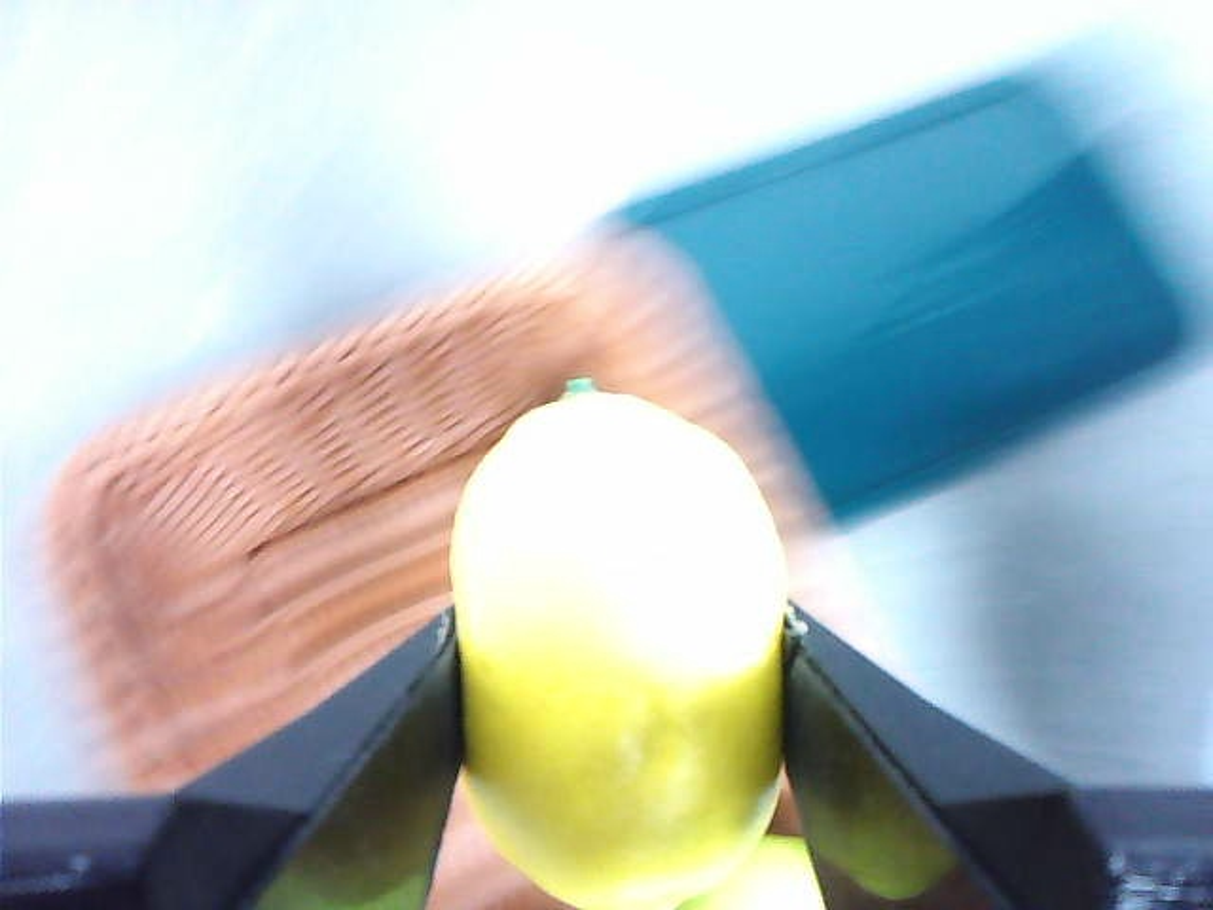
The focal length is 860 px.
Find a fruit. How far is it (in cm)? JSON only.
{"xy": [620, 573], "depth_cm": 10.3}
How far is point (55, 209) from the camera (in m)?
0.333
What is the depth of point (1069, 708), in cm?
32.7
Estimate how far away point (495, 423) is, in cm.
32.2
